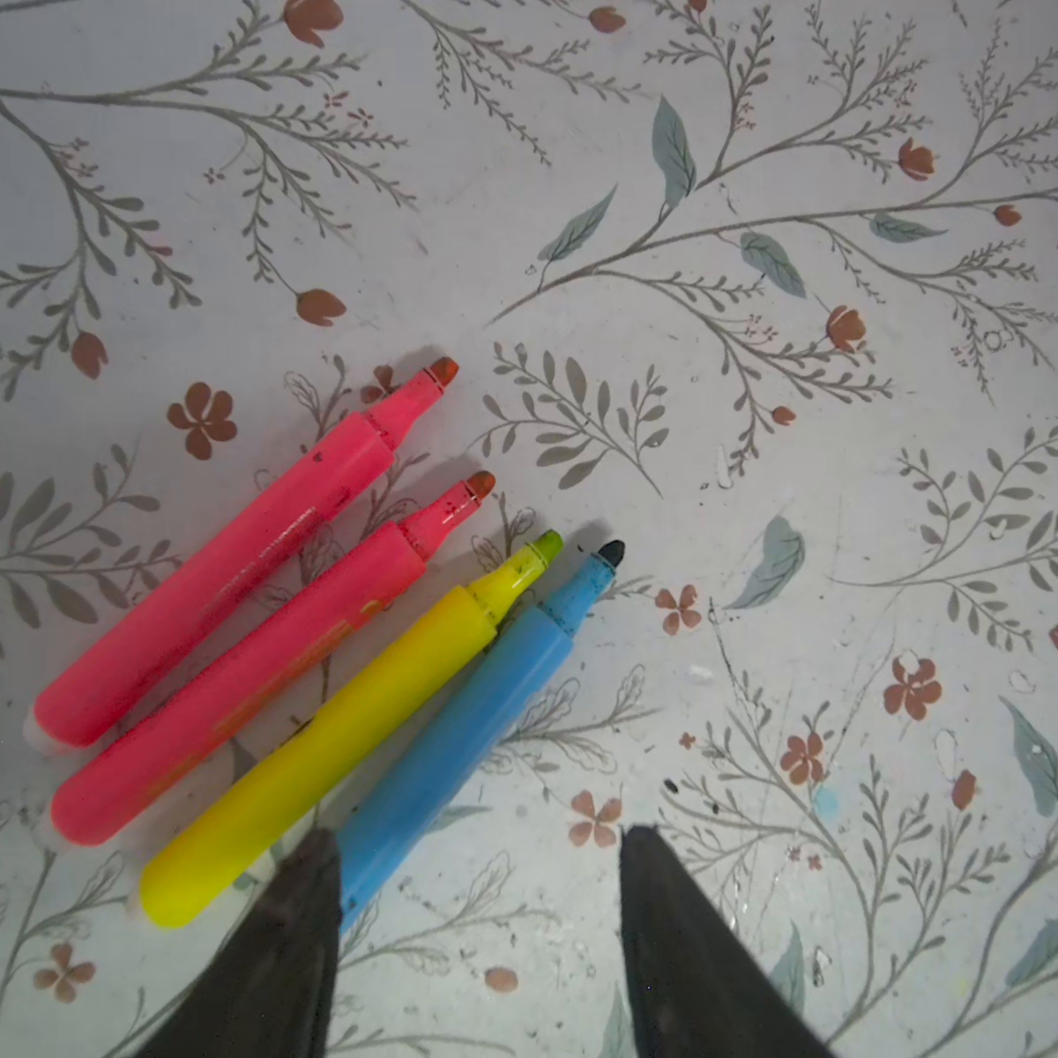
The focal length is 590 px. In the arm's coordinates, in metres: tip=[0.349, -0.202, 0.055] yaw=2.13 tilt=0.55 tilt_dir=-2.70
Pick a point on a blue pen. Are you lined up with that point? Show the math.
Blue pen: at (528, 655)
Going straight down, the gripper lands at: (469, 774)
Offset right in the picture ≈ 0.013 m
Offset up in the picture ≈ 0.025 m
Picture right, in the arm's axes = (cos(yaw), sin(yaw)) = (cos(2.13), sin(2.13)) = (-0.531, 0.848)
Picture up, in the arm's axes = (-sin(yaw), cos(yaw)) = (-0.848, -0.531)
Move = offset right × picture right + offset up × picture up = 0.013 × (-0.531, 0.848) + 0.025 × (-0.848, -0.531) = (-0.028, -0.002) m
Target = tip + move = (0.349, -0.202) + (-0.028, -0.002) = (0.321, -0.204) m
Distance to move = √((-0.028)² + (-0.002)²) = 0.028 m
Lined up (within 0.02 m)? 0.028 ≥ 0.02, so no
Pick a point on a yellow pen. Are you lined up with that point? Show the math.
Yellow pen: at (222, 843)
Going straight down, the gripper lands at: (469, 774)
Offset right in the picture ≈ -0.054 m
Offset up in the picture ≈ -0.011 m
Picture right, in the arm's axes = (cos(yaw), sin(yaw)) = (cos(2.13), sin(2.13)) = (-0.531, 0.848)
Picture up, in the arm's axes = (-sin(yaw), cos(yaw)) = (-0.848, -0.531)
Move = offset right × picture right + offset up × picture up = -0.054 × (-0.531, 0.848) + (-0.011) × (-0.848, -0.531) = (0.038, -0.040) m
Target = tip + move = (0.349, -0.202) + (0.038, -0.040) = (0.387, -0.242) m
Distance to move = √(0.038² + (-0.040)²) = 0.055 m
Lined up (within 0.02 m)? 0.055 ≥ 0.02, so no
